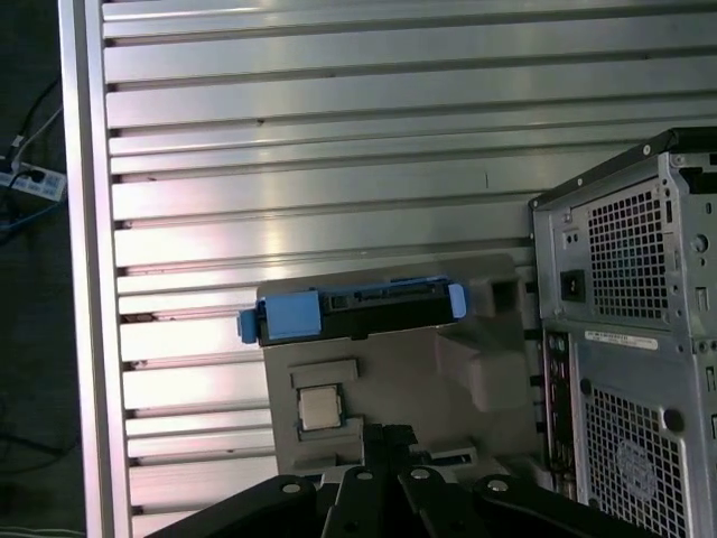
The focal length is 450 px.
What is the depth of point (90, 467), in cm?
36.5
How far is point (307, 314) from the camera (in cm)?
21.7
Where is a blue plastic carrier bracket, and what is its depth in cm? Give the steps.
Pixel: (279, 317)
Edge pixels: (239, 324), (466, 300)
Apparent size = sqrt((466 - 239)^2 + (324 - 300)^2) = 228 px
True size ≈ 10.9 cm
Distance from the camera = focal length * true size / apparent size = 450 * 10.9 / 228 = 21.5 cm
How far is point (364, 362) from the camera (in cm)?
36.7
